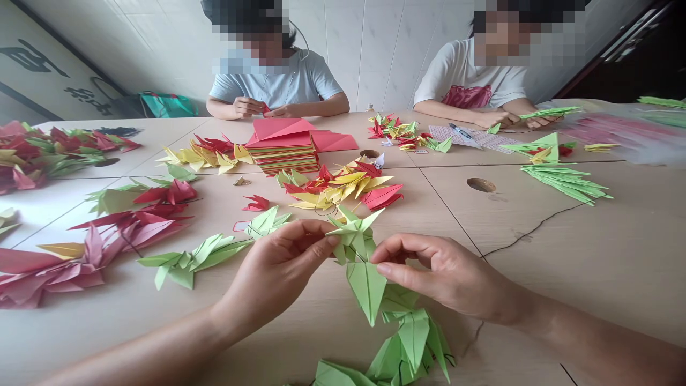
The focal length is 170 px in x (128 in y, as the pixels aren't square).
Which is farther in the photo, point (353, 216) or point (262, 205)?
point (262, 205)

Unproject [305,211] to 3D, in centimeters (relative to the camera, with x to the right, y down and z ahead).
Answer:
(-5.6, 4.3, 30.0)

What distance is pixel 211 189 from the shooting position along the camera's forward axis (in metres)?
0.368

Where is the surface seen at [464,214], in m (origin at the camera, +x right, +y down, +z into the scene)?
(0.222, 0.048, 0.296)

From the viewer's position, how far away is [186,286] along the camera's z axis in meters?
0.220

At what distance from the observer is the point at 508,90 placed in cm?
68.9

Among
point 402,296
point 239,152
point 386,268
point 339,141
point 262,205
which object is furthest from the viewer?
point 339,141

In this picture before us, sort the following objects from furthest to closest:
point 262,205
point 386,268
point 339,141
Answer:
1. point 339,141
2. point 262,205
3. point 386,268

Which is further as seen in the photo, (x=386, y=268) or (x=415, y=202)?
(x=415, y=202)

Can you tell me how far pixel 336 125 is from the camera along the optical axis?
62.1cm

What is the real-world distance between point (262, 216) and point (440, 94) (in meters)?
1.002

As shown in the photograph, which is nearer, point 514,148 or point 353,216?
point 353,216

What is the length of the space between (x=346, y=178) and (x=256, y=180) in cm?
21.7

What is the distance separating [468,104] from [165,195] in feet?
3.988

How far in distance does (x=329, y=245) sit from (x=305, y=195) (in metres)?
0.170

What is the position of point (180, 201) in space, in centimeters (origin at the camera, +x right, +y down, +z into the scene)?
(-31.3, 2.1, 33.6)

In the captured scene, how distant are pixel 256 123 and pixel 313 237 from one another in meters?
0.394

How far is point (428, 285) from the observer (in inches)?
4.94

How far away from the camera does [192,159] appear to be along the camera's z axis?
43.3cm

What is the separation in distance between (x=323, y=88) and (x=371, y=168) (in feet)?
1.995

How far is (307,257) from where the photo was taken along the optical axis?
5.71 inches

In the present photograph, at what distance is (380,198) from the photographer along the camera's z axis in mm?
303

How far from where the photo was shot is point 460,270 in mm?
130
